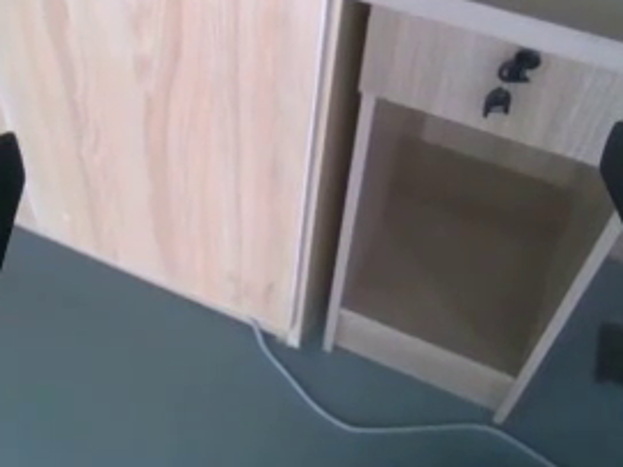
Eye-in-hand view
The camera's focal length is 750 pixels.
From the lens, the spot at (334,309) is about 41.7 in away.
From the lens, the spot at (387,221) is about 45.3 in away.
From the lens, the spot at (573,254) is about 35.5 in away.
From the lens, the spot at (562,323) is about 35.7 in away.
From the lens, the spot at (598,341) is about 47.1 in away.
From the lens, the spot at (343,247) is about 37.2 in away.
